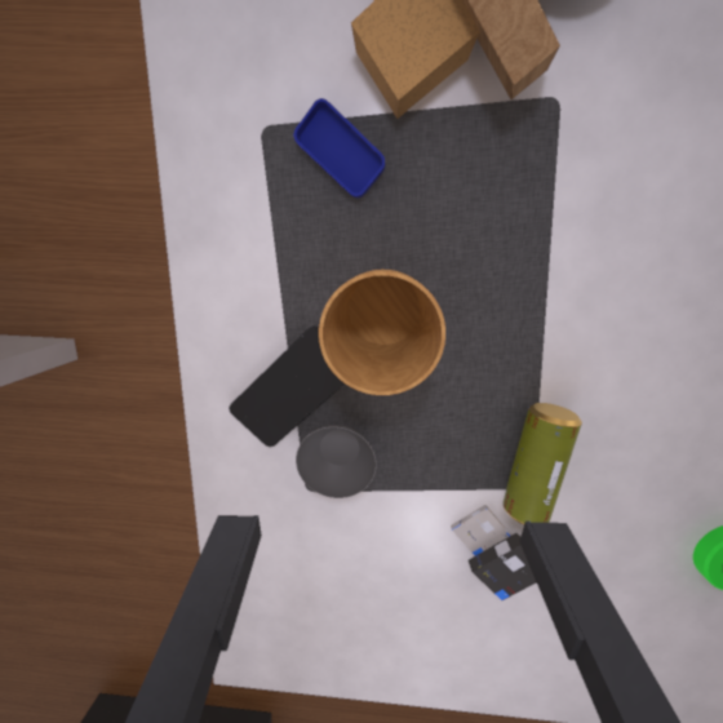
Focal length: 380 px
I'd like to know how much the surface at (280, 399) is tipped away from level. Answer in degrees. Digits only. 0
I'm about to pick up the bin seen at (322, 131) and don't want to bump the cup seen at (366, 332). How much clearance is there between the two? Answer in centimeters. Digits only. 7.4
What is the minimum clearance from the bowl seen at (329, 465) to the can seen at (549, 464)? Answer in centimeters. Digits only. 15.7
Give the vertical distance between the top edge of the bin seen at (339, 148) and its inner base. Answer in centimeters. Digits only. 1.5
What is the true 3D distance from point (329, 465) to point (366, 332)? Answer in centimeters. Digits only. 17.6
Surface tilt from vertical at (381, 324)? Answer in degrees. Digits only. 90
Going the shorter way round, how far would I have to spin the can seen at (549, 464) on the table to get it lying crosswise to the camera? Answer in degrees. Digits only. 83
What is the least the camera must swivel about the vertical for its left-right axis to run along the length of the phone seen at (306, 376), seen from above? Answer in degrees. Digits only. 44
